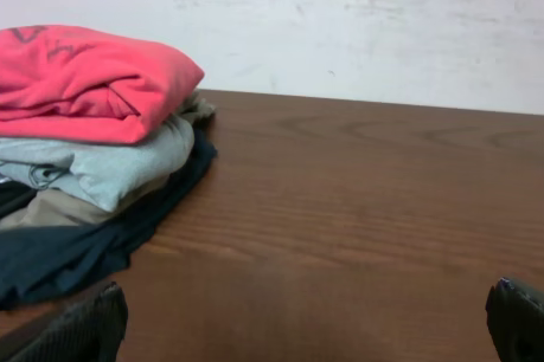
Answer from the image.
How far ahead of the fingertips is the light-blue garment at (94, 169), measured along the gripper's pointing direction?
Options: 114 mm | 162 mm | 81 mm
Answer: 162 mm
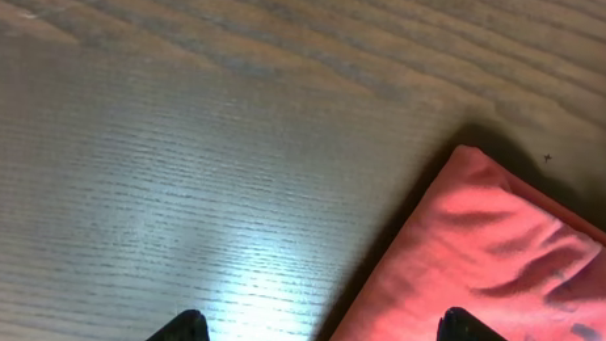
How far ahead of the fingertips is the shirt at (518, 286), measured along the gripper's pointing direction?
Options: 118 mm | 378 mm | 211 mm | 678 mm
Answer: 118 mm
